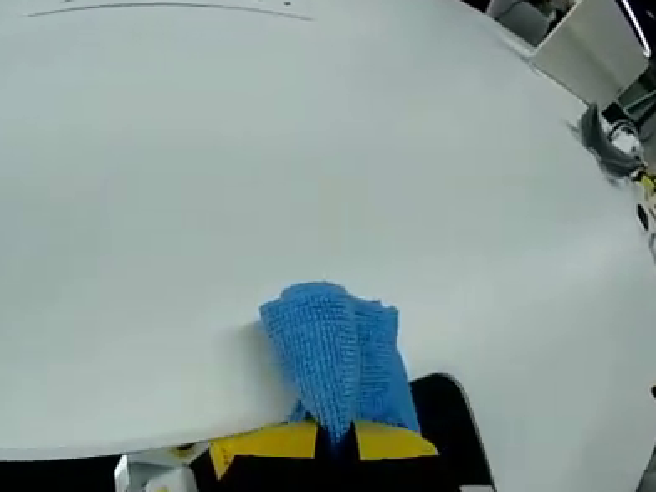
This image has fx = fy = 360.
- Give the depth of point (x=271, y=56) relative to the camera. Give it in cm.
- 25.7 centimetres
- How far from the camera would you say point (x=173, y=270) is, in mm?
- 141 millimetres
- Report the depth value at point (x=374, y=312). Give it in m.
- 0.144 metres
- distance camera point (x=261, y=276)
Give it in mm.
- 156 millimetres
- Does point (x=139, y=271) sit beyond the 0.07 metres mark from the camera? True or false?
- true
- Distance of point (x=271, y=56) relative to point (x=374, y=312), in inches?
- 8.8 inches
